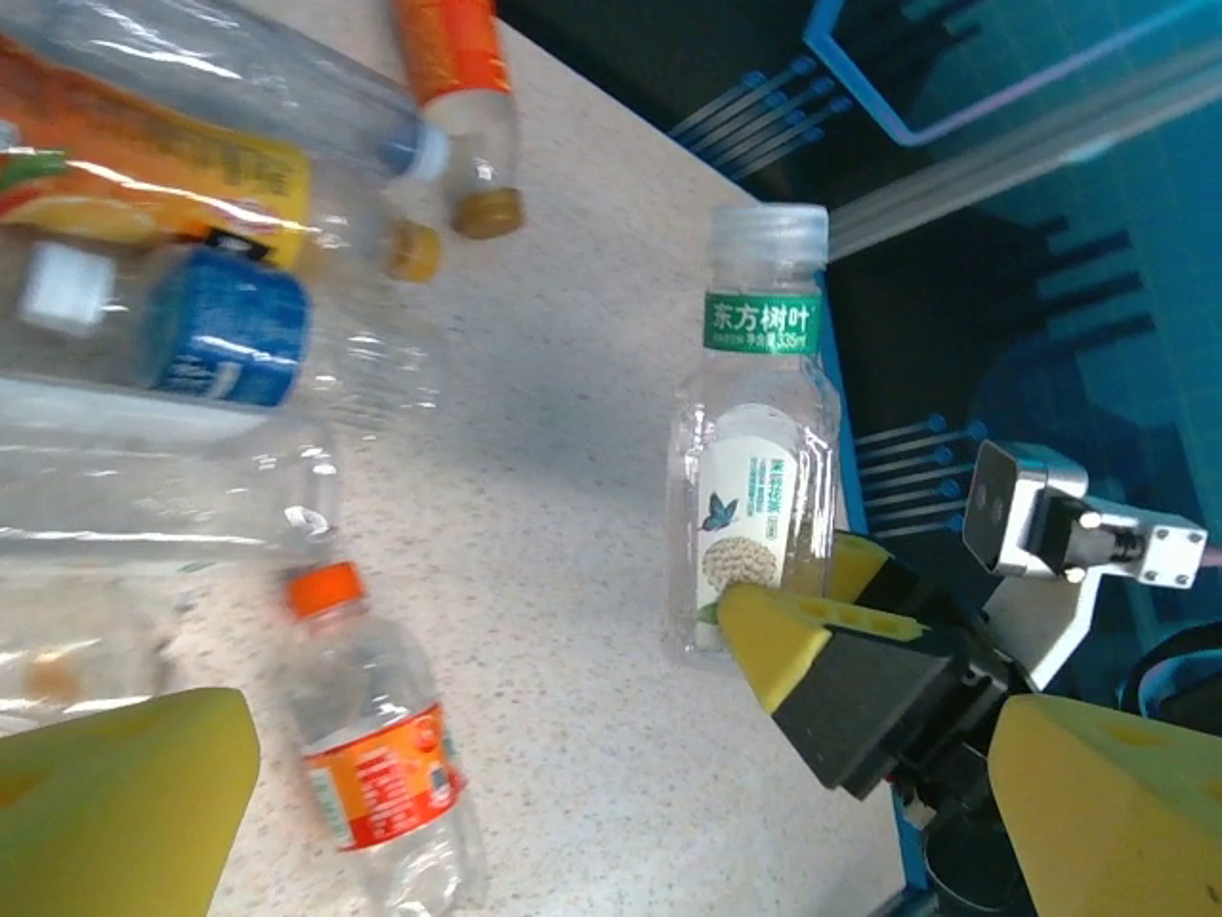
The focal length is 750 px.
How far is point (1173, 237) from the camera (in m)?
0.679
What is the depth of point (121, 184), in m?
0.266
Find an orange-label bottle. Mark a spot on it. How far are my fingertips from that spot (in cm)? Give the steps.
Where the fingertips would meet: pixel (620, 730), depth ≈ 9.3 cm
Orange-label bottle: pixel (447, 37), depth ≈ 42.0 cm
Forward = object depth − fingertip depth = 42.0 − 9.3 = 32.7 cm
Right of the fingertips ≈ -9.4 cm
Down from the fingertips ≈ -27.4 cm
Total distance = √(forward² + right² + down²) = √(32.7² + (-9.4)² + (-27.4)²) = 43.7 cm
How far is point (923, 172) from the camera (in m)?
0.806
